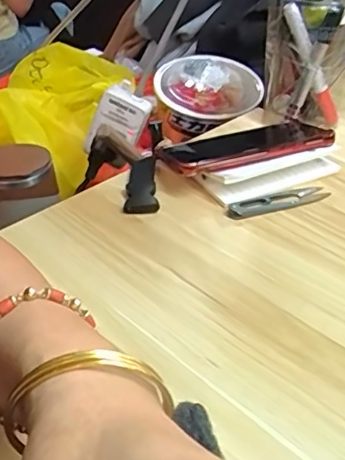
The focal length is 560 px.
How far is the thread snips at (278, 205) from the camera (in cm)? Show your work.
Edge pixels: (226, 215), (330, 192)
Physical size ≈ 9.9 cm
Size in the image = √((330 - 226)² + (215 - 192)²) = 107 px
Depth = focal length · physical size / size in the image = 560 · 9.9 / 107 = 51.8 cm
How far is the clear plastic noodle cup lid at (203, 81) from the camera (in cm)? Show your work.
Edge pixels: (153, 84), (264, 90)
Physical size ≈ 15.6 cm
Size in the image = √((264 - 153)² + (90 - 84)²) = 111 px
Depth = focal length · physical size / size in the image = 560 · 15.6 / 111 = 78.7 cm
